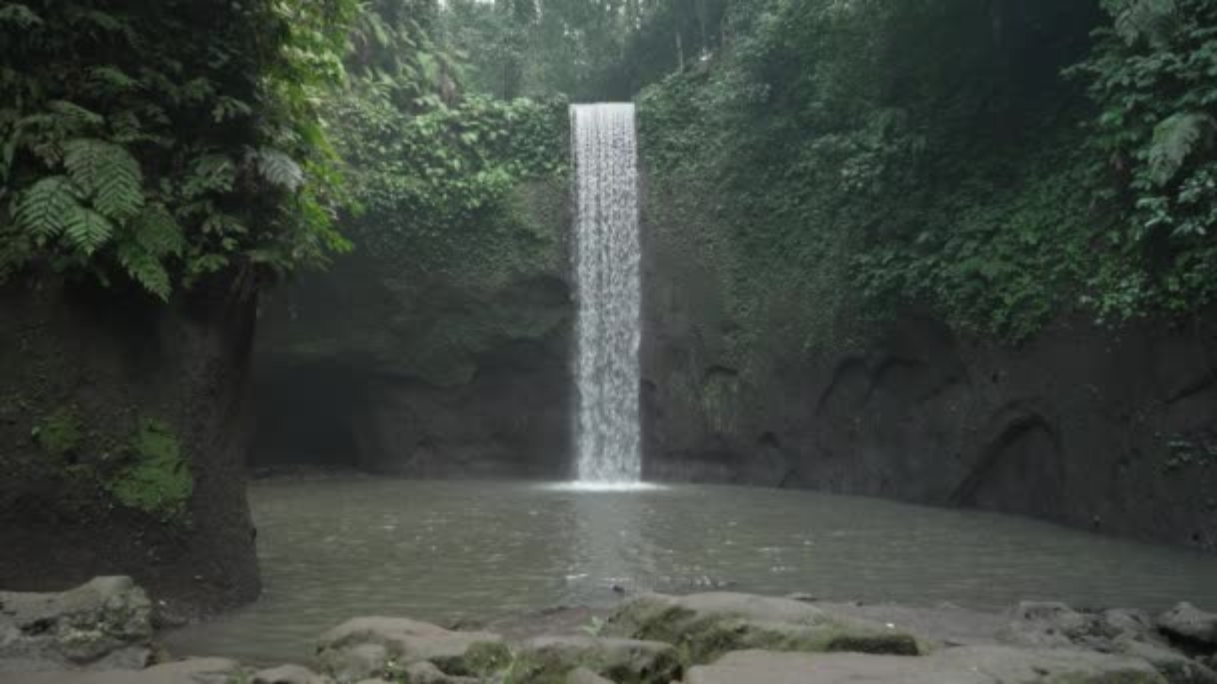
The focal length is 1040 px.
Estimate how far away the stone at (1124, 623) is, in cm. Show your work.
Opposite edges: (1101, 620), (1153, 626)
Physical span ≈ 33.3 cm
Apparent span = sqrt((1153 - 1101)^2 + (626 - 620)^2) = 52 px
Depth = focal length * physical span / apparent span = 1040 * 33.3 / 52 = 666.0 cm
